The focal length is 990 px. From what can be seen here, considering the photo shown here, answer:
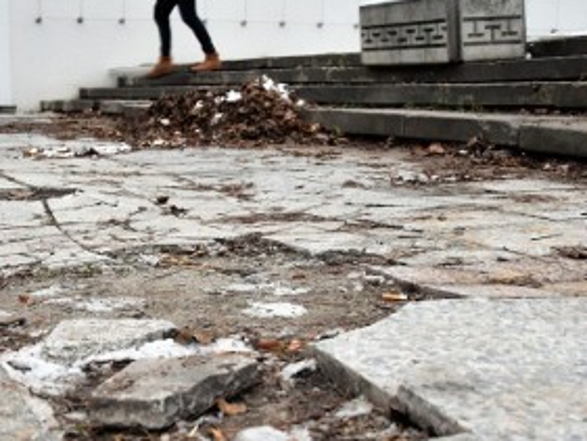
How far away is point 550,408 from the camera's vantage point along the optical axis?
1816mm

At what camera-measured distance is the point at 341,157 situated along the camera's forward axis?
275 inches

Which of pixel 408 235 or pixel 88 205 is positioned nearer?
pixel 408 235

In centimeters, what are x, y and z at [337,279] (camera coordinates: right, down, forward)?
(13, 18, 312)

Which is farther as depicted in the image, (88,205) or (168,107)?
(168,107)

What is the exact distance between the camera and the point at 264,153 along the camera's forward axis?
7.42 m

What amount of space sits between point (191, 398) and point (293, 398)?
0.23m

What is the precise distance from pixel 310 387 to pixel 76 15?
12941 mm

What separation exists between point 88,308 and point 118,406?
976mm

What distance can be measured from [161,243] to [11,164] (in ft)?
9.29

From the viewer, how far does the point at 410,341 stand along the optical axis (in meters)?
2.23

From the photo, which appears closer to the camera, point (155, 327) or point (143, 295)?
point (155, 327)

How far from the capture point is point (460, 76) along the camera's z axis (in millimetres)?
8645

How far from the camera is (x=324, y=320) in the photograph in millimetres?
2638

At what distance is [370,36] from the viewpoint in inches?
377

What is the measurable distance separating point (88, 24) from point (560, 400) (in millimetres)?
13260

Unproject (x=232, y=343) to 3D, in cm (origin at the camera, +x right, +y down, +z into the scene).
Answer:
(-15, 30, 240)

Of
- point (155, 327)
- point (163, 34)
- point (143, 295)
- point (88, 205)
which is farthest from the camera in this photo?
point (163, 34)

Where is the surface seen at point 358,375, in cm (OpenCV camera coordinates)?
(13, 31, 201)

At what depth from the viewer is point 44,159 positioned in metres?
6.67

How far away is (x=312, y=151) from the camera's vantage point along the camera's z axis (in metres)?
7.47

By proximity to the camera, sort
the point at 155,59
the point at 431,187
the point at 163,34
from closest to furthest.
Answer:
the point at 431,187
the point at 163,34
the point at 155,59

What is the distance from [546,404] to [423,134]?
576cm
